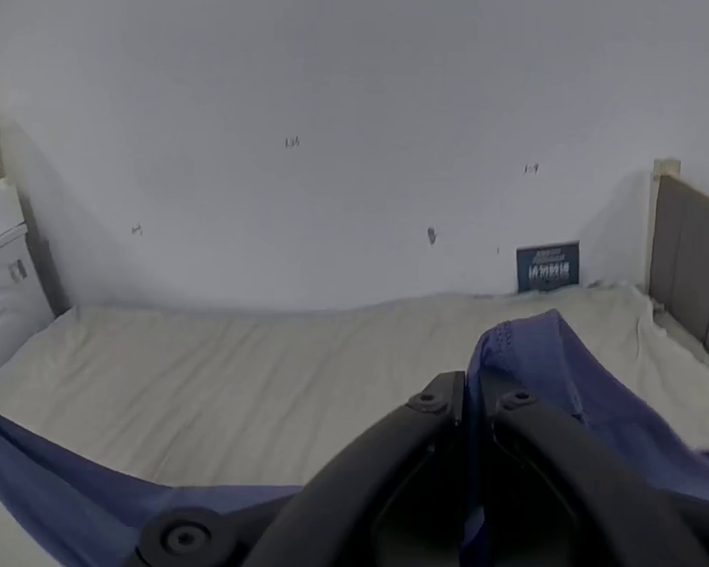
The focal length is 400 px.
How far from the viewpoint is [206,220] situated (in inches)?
46.77

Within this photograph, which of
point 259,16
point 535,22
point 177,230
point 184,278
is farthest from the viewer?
point 184,278

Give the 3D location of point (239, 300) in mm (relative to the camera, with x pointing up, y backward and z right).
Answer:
(-63, -1290, -373)

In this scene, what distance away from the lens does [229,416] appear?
32.31 inches

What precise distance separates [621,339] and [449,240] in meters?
0.506

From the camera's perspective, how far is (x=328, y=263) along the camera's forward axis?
1149 millimetres

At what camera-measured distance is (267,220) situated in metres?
1.135

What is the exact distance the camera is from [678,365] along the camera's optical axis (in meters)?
0.574

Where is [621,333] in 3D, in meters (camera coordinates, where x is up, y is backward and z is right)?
(-0.132, -0.724, 0.553)

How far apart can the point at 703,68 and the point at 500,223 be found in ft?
2.346

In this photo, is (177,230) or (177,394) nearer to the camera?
(177,394)

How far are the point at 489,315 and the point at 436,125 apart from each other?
491mm

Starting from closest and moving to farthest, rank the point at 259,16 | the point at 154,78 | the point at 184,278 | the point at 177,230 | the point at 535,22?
the point at 535,22
the point at 259,16
the point at 154,78
the point at 177,230
the point at 184,278

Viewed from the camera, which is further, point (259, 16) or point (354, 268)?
point (354, 268)

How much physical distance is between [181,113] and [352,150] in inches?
20.96

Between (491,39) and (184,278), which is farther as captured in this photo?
(184,278)

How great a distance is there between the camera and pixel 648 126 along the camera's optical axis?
0.759m

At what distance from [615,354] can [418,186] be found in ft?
2.023

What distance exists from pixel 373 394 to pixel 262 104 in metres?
0.755

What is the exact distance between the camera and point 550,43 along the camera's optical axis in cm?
73.7

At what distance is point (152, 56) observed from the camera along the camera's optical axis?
0.996 meters

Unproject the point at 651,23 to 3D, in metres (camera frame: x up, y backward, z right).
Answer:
(0.624, -0.632, 0.694)

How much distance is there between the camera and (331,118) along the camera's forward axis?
3.143 ft
